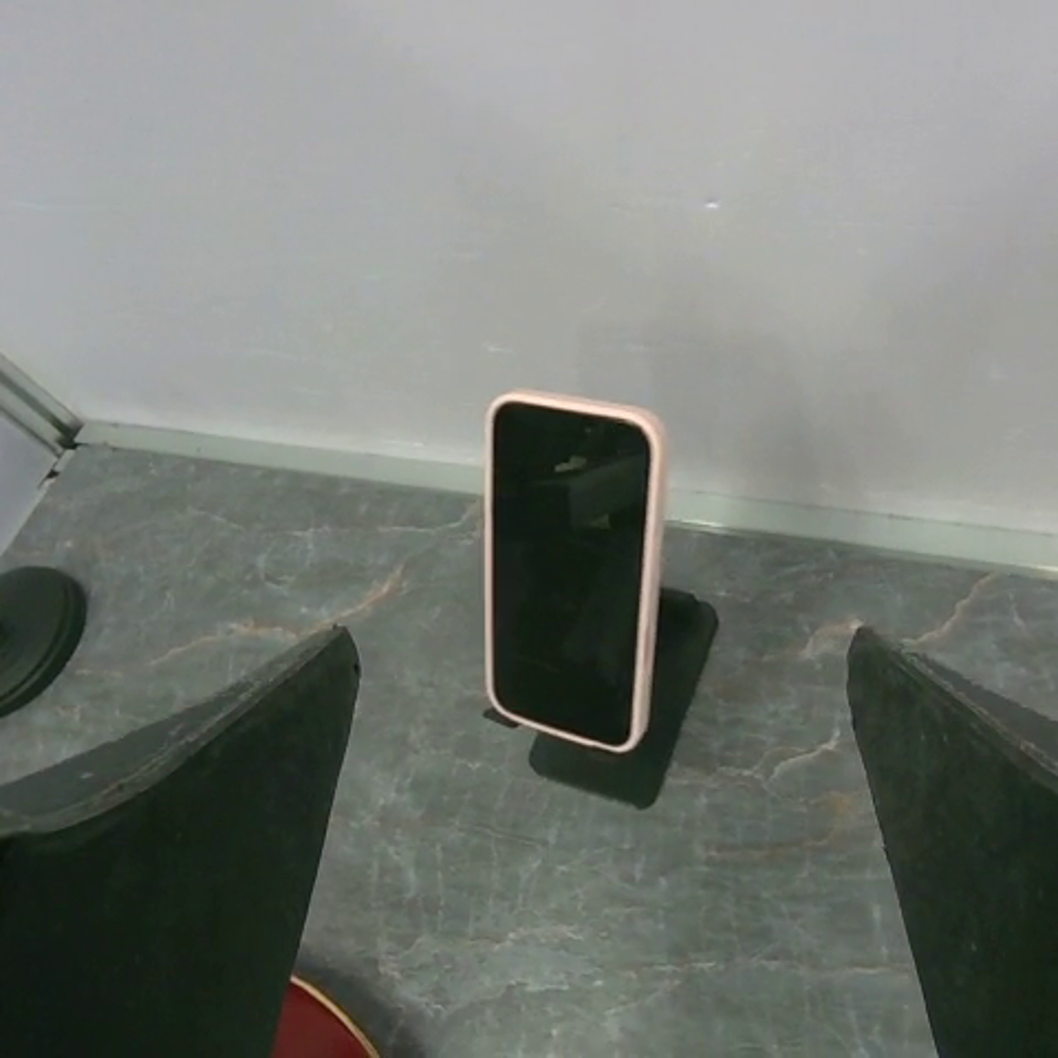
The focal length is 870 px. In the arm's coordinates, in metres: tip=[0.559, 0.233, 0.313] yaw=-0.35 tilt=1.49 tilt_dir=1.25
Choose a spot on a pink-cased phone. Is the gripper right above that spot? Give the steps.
Pink-cased phone: at (580, 406)
Where the gripper would land: (761, 948)
Gap right in the picture ≈ -0.034 m
Gap up in the picture ≈ 0.158 m
Picture right, in the arm's axes = (cos(yaw), sin(yaw)) = (cos(-0.35), sin(-0.35)) = (0.939, -0.343)
Picture up, in the arm's axes = (-sin(yaw), cos(yaw)) = (0.343, 0.939)
Move = gap right × picture right + gap up × picture up = -0.034 × (0.939, -0.343) + 0.158 × (0.343, 0.939) = (0.022, 0.160) m
Target = tip + move = (0.559, 0.233) + (0.022, 0.160) = (0.581, 0.393) m
Distance to move = √(0.022² + 0.160²) = 0.162 m
Lined up (within 0.02 m)? 0.162 ≥ 0.02, so no
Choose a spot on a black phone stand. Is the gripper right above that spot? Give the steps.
Black phone stand: at (620, 776)
Where the gripper would land: (761, 948)
Gap right in the picture ≈ -0.061 m
Gap up in the picture ≈ 0.080 m
Picture right, in the arm's axes = (cos(yaw), sin(yaw)) = (cos(-0.35), sin(-0.35)) = (0.939, -0.343)
Picture up, in the arm's axes = (-sin(yaw), cos(yaw)) = (0.343, 0.939)
Move = gap right × picture right + gap up × picture up = -0.061 × (0.939, -0.343) + 0.080 × (0.343, 0.939) = (-0.030, 0.096) m
Target = tip + move = (0.559, 0.233) + (-0.030, 0.096) = (0.529, 0.329) m
Distance to move = √((-0.030)² + 0.096²) = 0.101 m
Lined up (within 0.02 m)? 0.101 ≥ 0.02, so no
